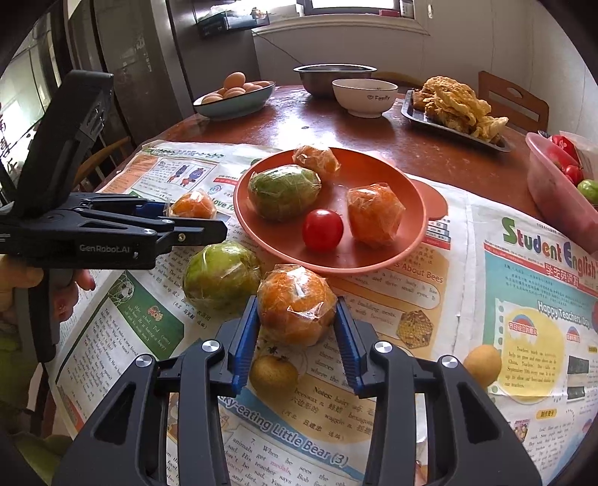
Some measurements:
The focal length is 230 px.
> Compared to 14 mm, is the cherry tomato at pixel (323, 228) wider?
Yes.
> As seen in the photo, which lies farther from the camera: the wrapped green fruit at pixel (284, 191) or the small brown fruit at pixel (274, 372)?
The wrapped green fruit.
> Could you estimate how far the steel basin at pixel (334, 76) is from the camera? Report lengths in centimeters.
Around 35.6 cm.
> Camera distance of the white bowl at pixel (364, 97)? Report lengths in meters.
Around 0.287 m.
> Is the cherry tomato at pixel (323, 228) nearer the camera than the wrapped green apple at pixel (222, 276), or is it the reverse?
The wrapped green apple.
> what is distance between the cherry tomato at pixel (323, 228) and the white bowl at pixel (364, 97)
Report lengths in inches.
Around 10.8 in.
